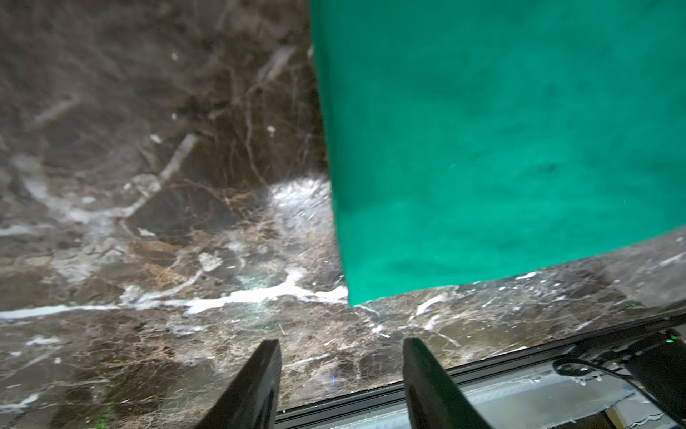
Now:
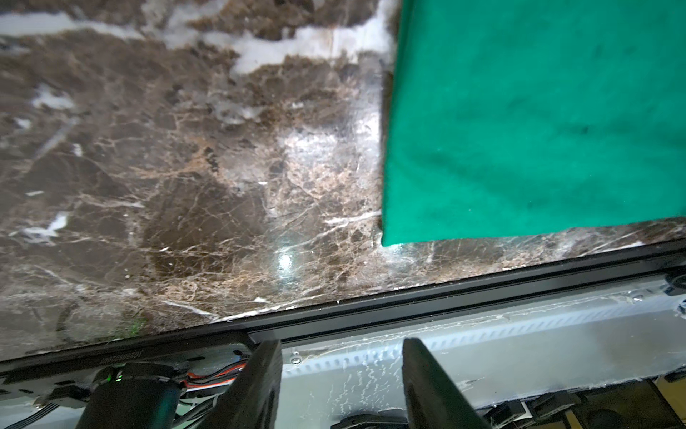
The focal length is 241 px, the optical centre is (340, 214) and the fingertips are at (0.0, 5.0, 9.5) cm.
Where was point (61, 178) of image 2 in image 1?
[39, 376]
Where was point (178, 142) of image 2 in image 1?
[141, 347]
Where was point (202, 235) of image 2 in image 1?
[159, 389]
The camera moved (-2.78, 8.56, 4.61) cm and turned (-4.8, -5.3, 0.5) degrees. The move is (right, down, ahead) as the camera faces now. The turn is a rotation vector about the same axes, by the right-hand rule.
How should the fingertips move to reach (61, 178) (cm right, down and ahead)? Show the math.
In image 1: (39, 376)
Lens distortion: small, but non-square pixels can throw off triangulation
Depth ≈ 10.4 cm
Right of the camera = (x - centre x) × depth / focal length = (61 - 340) × 10.4 / 241 = -12.0 cm
Down from the camera = (y - centre y) × depth / focal length = (178 - 214) × 10.4 / 241 = -1.6 cm
Offset = (right, down, depth) - fingertips = (-12.0, -1.6, 10.4) - (0.0, 5.0, 9.5) = (-12.0, -6.6, 0.9) cm
Between the fingers? no
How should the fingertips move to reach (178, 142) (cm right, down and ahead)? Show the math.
In image 1: (141, 347)
Lens distortion: small, but non-square pixels can throw off triangulation
Depth ≈ 10.1 cm
Right of the camera = (x - centre x) × depth / focal length = (178 - 340) × 10.1 / 241 = -6.8 cm
Down from the camera = (y - centre y) × depth / focal length = (142 - 214) × 10.1 / 241 = -3.0 cm
Offset = (right, down, depth) - fingertips = (-6.8, -3.0, 10.1) - (0.0, 5.0, 9.5) = (-6.8, -8.0, 0.6) cm
Between the fingers? no
